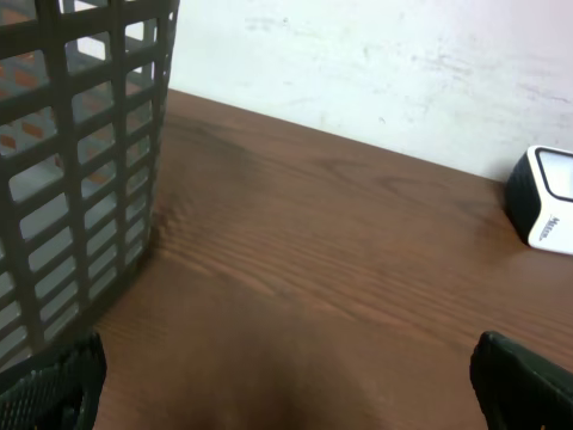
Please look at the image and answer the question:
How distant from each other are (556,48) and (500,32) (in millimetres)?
74

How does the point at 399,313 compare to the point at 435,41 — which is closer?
the point at 399,313

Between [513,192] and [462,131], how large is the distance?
12.1 cm

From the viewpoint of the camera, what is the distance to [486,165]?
61.2 centimetres

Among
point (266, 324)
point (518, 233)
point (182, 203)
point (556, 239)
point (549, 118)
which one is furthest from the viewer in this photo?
point (549, 118)

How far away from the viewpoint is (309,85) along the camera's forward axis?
601mm

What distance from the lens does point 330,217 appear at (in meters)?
0.461

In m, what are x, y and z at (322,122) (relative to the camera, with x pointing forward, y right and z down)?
(0.632, 0.059, -0.150)

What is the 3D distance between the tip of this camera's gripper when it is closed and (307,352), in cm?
23.5

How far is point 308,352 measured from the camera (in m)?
0.316

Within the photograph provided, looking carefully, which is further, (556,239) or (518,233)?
(518,233)

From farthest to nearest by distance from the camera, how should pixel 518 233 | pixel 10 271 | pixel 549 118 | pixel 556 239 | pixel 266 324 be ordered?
1. pixel 549 118
2. pixel 518 233
3. pixel 556 239
4. pixel 266 324
5. pixel 10 271

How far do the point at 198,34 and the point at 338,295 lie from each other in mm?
458

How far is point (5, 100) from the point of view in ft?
0.440

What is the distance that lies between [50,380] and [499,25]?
59.9 cm

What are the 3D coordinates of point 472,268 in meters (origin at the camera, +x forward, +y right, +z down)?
(0.439, 0.211, 0.060)

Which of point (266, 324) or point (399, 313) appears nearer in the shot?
point (266, 324)

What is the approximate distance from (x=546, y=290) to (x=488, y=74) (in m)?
0.298

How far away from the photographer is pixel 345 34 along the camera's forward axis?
546 mm

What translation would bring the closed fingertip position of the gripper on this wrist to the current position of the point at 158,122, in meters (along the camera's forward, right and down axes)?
(0.152, -0.081, -0.093)

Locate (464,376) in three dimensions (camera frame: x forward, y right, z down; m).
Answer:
(0.326, 0.151, 0.137)

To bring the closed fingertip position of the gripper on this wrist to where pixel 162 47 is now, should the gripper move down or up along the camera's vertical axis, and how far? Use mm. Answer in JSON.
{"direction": "up", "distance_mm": 126}

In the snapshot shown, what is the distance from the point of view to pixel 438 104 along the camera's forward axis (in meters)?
0.574

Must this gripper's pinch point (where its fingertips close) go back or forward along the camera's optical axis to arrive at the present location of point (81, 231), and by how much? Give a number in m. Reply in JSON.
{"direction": "forward", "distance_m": 0.125}

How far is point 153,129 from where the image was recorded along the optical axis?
24.5cm

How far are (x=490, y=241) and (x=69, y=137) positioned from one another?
479 millimetres

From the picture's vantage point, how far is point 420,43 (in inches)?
20.90
